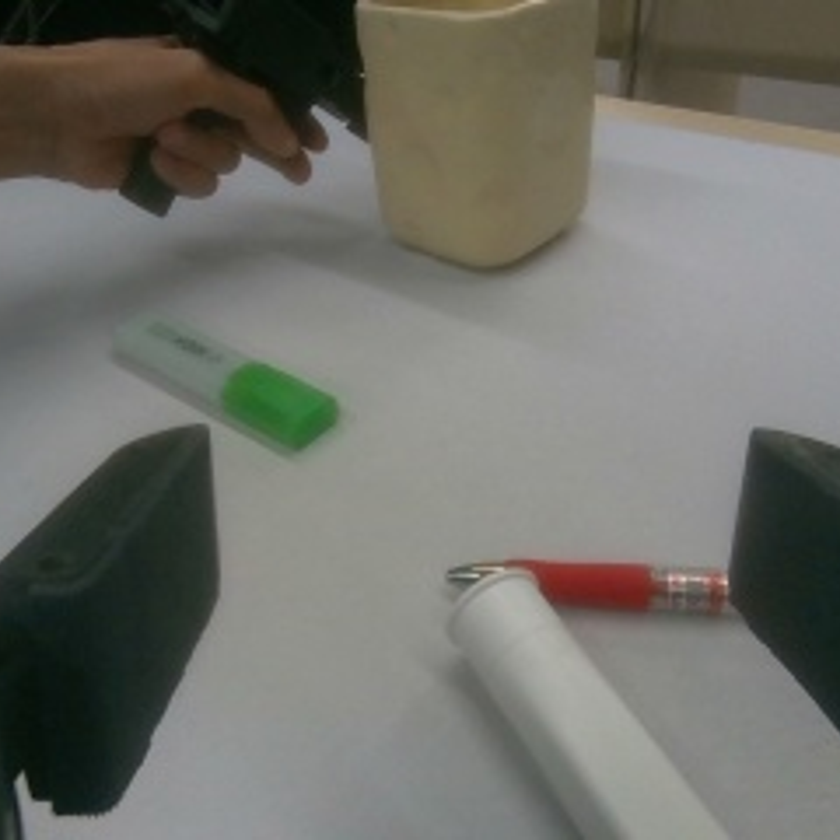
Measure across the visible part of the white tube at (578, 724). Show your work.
Physical size ≈ 2.1 cm
Endpoints: (537, 756), (615, 697)
Size in the image = √((615 - 537)² + (756 - 697)²) = 98 px
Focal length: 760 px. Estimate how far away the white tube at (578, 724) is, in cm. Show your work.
Depth = focal length × physical size / size in the image = 760 × 2.1 / 98 = 16.3 cm
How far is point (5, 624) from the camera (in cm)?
6.4
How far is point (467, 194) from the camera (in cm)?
33.2
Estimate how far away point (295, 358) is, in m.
0.314
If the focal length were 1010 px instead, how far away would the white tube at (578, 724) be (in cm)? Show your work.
Depth = focal length × physical size / size in the image = 1010 × 2.1 / 98 = 21.6 cm
